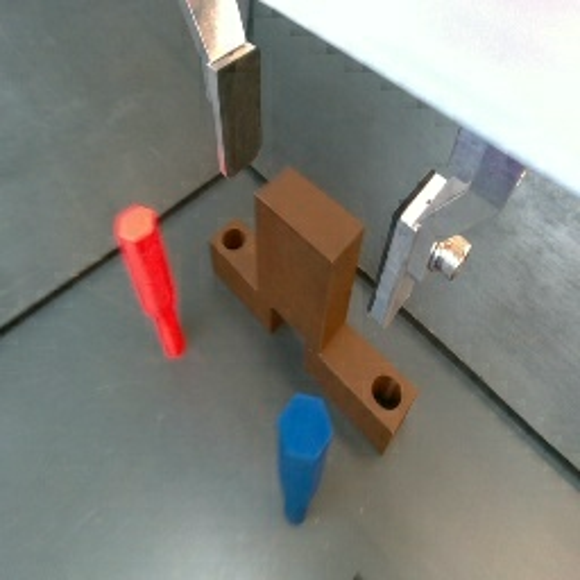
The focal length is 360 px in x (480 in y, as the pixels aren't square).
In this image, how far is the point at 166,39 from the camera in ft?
1.094

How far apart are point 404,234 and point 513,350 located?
0.192m

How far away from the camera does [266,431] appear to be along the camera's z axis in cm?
24.8

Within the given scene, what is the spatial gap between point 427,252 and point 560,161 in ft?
0.169

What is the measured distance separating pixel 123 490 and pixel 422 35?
0.803ft

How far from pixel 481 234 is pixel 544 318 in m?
0.060

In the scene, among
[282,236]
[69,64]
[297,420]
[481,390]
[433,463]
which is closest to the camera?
[297,420]

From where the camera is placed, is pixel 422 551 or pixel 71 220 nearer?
pixel 422 551

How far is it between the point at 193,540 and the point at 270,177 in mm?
255

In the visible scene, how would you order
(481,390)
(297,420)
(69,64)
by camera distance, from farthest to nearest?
(69,64) → (481,390) → (297,420)

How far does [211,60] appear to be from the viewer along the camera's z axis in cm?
14.2

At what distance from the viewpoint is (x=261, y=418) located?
0.252m

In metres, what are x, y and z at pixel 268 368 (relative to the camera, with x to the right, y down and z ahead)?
(-0.011, 0.043, 0.271)

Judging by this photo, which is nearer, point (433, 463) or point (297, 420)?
point (297, 420)

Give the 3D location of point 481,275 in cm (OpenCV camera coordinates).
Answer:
(14.8, -1.0, 26.3)

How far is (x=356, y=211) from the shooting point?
31.2 cm

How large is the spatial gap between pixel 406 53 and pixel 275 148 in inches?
11.92

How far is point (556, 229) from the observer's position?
0.242 m

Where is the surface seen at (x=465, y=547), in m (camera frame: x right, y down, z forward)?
(0.112, 0.117, 0.215)

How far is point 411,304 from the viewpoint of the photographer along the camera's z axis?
0.938 feet

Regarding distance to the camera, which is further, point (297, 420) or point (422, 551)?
point (422, 551)

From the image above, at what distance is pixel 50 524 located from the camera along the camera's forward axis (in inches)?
8.53

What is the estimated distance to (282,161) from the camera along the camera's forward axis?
35.8 cm
